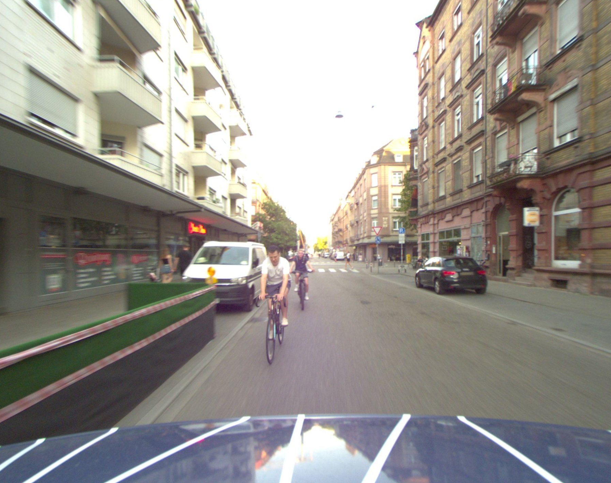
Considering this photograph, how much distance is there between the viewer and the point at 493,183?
14.6 m

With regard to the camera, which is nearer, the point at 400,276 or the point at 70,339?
the point at 70,339

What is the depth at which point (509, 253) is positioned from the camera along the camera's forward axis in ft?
53.3

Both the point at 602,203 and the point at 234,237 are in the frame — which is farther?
the point at 234,237

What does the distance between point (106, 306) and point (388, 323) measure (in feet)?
26.7

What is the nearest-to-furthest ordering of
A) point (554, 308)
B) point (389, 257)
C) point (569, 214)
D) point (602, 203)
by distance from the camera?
point (554, 308)
point (602, 203)
point (569, 214)
point (389, 257)

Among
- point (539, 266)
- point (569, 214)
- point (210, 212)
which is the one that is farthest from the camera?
point (210, 212)

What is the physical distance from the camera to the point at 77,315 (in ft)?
25.8

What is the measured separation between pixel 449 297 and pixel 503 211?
25.0ft

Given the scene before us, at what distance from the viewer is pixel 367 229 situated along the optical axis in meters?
51.8

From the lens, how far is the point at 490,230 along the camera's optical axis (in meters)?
16.4

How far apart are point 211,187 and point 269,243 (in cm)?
4030

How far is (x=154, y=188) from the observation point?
9850mm

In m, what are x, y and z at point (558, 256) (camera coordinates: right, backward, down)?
(9.95, -12.37, 0.61)

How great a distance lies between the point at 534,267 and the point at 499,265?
81.3 inches

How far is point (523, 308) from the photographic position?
912 cm

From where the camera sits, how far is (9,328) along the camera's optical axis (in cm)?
643

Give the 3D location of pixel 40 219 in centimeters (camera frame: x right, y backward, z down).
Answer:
(-683, -799, -54)

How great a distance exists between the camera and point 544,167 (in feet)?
41.6

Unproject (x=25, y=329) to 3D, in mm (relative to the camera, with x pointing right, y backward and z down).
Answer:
(-5912, -6401, 1859)

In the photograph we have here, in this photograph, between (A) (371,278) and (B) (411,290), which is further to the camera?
(A) (371,278)

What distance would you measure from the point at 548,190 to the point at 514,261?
349 cm

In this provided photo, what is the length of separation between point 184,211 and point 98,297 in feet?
18.1
